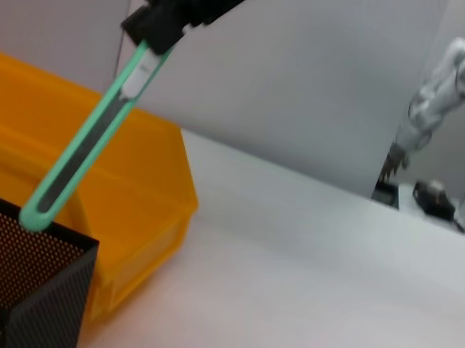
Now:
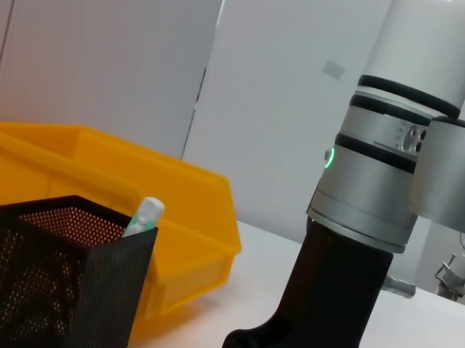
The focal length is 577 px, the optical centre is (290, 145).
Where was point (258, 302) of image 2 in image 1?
[218, 249]
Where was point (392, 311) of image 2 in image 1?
[357, 239]
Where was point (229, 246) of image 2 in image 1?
[183, 204]
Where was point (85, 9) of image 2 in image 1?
out of view
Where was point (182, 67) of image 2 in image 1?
out of view
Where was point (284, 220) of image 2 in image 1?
[238, 129]
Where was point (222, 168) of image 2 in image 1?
[166, 71]
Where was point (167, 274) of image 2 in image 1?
[114, 269]
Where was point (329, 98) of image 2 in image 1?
out of view
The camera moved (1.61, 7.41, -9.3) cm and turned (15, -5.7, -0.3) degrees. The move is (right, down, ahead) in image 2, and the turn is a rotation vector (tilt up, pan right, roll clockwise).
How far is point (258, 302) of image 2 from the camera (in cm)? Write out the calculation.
Same point in image 1: (218, 249)
Lens distortion: small
Corrected for the turn = (218, 249) rotated by (-15, 5.7, 0.3) degrees = (271, 415)
Shift in y = 415 - 302 = 113 px
Pixels from centre = 415 - 145 = 270 px
Depth = (focal length × move down - pixels from centre × move ahead) / shift = (577 × 7.41 - 270 × (-9.3)) / 113 = (4275.57 - (-2511)) / 113 = 6786.57 / 113 = 60.1 cm
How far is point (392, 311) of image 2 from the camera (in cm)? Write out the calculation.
Same point in image 1: (357, 239)
Lens distortion: small
Corrected for the turn = (357, 239) rotated by (-15, 5.7, 0.3) degrees = (424, 409)
Shift in y = 409 - 311 = 98 px
Pixels from centre = 409 - 145 = 264 px
Depth = (focal length × move down - pixels from centre × move ahead) / shift = (577 × 7.41 - 264 × (-9.3)) / 98 = (4275.57 - (-2455.2)) / 98 = 6730.77 / 98 = 68.7 cm
